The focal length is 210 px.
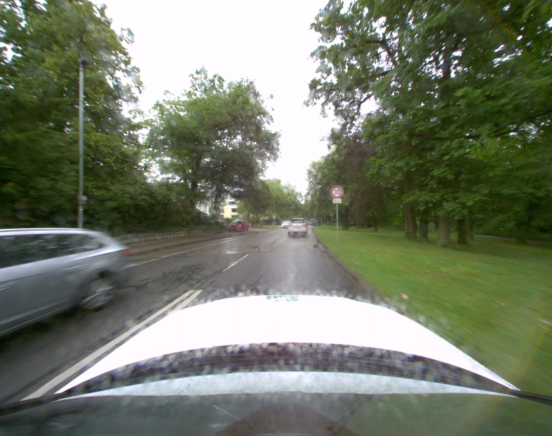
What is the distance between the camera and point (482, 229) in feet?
89.6

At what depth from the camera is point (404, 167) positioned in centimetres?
1027

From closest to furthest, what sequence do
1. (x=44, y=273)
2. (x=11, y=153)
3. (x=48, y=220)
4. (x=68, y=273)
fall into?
(x=44, y=273), (x=68, y=273), (x=11, y=153), (x=48, y=220)

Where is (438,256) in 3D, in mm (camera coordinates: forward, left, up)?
(6837, -5240, -1306)

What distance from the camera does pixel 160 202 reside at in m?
13.8

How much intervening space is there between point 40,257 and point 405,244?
42.4ft

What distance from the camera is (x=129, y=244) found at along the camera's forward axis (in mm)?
4314

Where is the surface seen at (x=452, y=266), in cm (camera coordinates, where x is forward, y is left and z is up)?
(543, -454, -129)

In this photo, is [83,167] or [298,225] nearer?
[83,167]

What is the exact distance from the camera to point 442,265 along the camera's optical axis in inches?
214

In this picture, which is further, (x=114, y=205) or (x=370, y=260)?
(x=114, y=205)

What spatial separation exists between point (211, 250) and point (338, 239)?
7.93 m

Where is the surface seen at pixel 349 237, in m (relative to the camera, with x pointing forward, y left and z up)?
(14.83, -4.99, -1.45)

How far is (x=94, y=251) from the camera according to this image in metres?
3.61

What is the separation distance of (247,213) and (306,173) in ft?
52.2

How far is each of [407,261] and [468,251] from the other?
20.8 feet

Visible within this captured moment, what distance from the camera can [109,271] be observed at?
369 centimetres

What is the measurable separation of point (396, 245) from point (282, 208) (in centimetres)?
6576

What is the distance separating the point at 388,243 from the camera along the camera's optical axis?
1146cm

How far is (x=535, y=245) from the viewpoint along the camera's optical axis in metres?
14.8

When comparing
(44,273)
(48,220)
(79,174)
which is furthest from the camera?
(48,220)

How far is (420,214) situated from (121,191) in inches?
764

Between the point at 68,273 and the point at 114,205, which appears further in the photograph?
the point at 114,205
